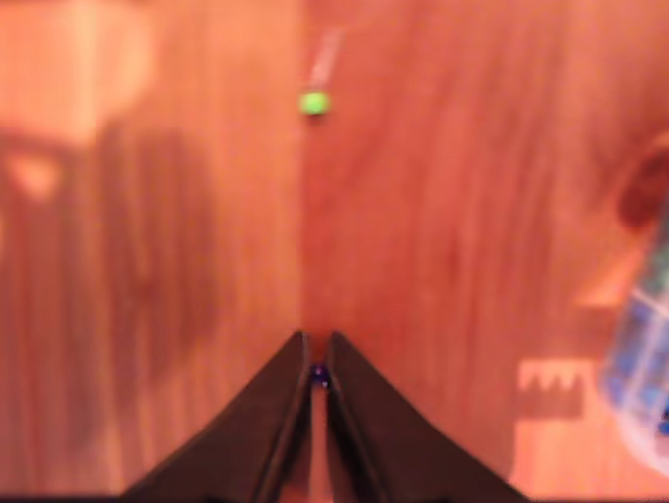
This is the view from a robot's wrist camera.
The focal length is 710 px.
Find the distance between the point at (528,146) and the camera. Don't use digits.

thirteen centimetres

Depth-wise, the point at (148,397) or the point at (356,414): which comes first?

the point at (356,414)

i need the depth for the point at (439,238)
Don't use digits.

thirteen centimetres

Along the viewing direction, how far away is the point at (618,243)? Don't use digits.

thirteen centimetres

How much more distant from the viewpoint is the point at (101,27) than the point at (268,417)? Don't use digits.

two centimetres

